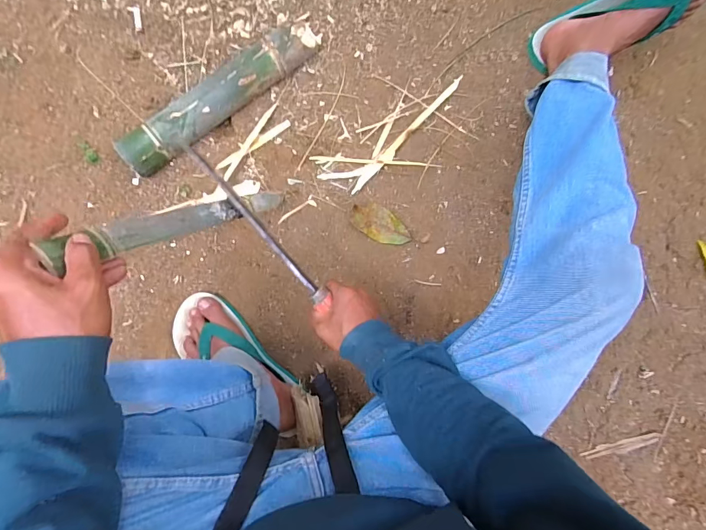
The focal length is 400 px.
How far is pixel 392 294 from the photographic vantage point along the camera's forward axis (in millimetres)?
668

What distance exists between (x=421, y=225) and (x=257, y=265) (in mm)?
276

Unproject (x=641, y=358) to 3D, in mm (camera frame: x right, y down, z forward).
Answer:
(526, 171, 689)

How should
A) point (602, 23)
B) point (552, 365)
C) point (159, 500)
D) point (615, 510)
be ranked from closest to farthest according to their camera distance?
1. point (615, 510)
2. point (159, 500)
3. point (552, 365)
4. point (602, 23)

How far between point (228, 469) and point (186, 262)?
1.161 feet

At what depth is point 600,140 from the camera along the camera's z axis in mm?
502

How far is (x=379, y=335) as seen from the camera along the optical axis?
0.458 meters

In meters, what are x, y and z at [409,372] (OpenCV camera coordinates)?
(0.064, 0.120, 0.440)

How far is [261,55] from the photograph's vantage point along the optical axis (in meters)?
0.612

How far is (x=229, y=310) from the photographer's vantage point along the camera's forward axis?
631mm

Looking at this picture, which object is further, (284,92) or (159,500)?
(284,92)

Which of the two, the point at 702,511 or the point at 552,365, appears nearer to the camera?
the point at 552,365

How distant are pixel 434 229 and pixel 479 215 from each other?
0.083m

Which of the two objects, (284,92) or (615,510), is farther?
(284,92)

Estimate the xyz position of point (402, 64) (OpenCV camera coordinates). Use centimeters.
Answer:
(8.4, -32.7, 66.3)

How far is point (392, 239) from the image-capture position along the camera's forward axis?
2.173ft

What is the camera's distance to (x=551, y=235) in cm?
46.8

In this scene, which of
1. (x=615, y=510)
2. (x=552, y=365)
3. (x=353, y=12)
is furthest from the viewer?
(x=353, y=12)

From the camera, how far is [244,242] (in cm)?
65.1

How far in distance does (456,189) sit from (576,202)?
227 mm

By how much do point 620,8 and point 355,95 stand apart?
401 mm

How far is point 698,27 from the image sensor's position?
27.54 inches

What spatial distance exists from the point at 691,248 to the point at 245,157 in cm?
79.8
